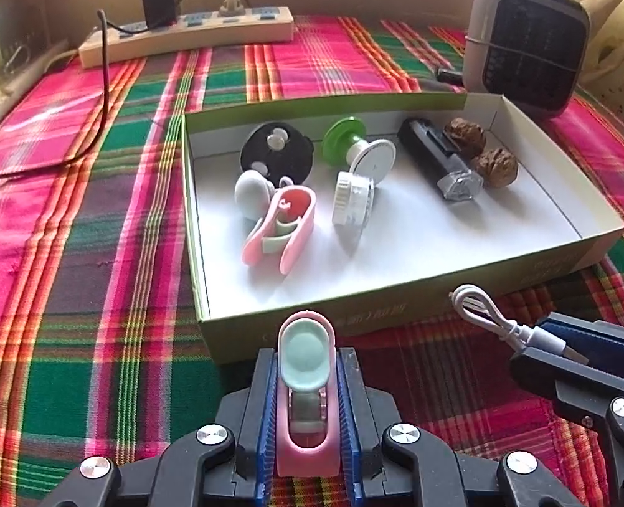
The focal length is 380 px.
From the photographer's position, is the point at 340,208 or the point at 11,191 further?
the point at 11,191

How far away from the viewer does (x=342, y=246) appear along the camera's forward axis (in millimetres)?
195

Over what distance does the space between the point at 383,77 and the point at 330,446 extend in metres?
0.334

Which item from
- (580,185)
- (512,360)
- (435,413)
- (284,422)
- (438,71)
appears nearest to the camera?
(284,422)

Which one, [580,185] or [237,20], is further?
[237,20]

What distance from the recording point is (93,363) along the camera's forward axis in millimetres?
148

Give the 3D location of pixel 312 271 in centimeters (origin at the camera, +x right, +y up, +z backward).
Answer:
(0.0, -0.9, -18.4)

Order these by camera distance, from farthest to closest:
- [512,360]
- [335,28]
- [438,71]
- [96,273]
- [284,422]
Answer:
[335,28], [438,71], [96,273], [512,360], [284,422]

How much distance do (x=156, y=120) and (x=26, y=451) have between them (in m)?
0.244

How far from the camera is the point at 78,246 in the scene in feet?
0.617

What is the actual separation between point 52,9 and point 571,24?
2.234ft

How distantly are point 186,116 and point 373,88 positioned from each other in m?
0.178

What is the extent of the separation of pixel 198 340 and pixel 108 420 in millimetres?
54

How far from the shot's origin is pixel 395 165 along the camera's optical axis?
241 millimetres

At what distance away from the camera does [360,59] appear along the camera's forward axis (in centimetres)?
36.4

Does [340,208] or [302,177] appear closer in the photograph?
[340,208]

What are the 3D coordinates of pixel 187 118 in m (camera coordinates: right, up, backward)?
(-0.074, 0.081, -0.212)

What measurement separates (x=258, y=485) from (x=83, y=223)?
0.192 metres

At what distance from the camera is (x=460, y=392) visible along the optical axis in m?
0.150

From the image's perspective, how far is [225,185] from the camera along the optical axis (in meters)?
0.219

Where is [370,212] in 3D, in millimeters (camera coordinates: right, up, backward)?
(33, 23, -212)

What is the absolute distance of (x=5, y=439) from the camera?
117 millimetres

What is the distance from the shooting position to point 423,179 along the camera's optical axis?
9.22 inches
